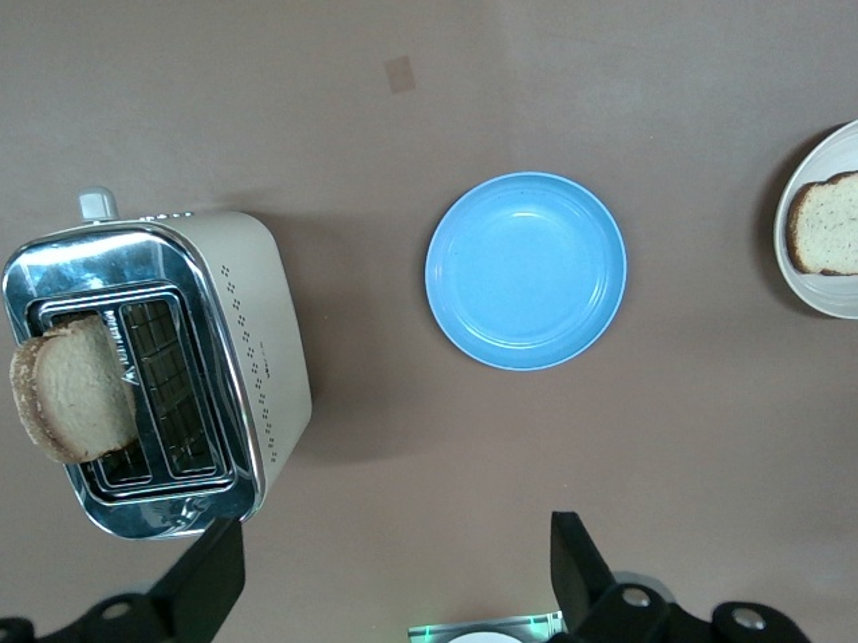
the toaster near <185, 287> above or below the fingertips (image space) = above
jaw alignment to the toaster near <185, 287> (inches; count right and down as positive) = -6.4, -2.9
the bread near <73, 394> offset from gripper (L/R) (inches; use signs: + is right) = -9.5
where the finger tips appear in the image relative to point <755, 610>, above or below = above
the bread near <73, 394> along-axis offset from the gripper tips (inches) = 7.7
